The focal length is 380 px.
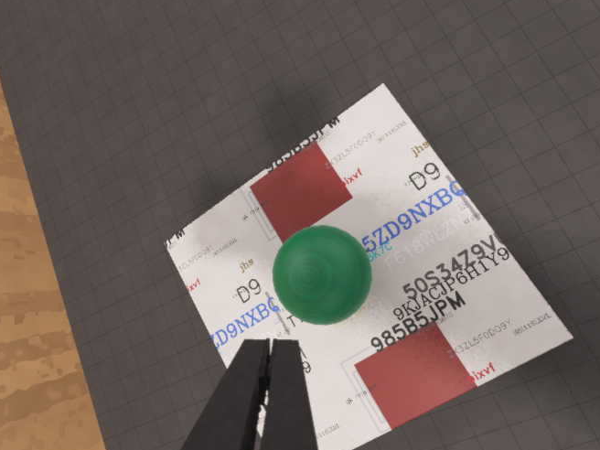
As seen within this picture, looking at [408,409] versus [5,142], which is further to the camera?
[5,142]

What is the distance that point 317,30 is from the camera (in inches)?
13.22

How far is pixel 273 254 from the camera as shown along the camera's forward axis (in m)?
0.303

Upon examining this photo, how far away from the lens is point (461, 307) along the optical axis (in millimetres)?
260

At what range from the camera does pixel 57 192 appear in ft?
1.335

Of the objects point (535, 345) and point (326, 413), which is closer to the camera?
point (535, 345)

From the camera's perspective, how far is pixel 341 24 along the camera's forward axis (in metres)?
0.330

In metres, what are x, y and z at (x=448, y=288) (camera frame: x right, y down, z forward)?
(0.103, 0.044, 0.263)

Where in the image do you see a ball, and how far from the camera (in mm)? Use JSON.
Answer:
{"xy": [322, 274], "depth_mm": 223}

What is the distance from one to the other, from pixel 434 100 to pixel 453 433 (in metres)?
0.252

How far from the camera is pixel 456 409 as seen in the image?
276 millimetres

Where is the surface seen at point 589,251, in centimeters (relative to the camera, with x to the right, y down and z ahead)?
(19.8, 1.8, 26.2)

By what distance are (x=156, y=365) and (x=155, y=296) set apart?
0.208ft

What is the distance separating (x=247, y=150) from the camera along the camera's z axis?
1.132ft

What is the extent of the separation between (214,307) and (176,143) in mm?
166

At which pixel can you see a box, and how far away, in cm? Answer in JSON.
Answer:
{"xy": [422, 288], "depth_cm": 26.8}

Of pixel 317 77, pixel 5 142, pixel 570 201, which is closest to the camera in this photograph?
pixel 570 201

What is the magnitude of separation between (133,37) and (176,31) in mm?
53

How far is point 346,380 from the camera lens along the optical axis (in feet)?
0.909
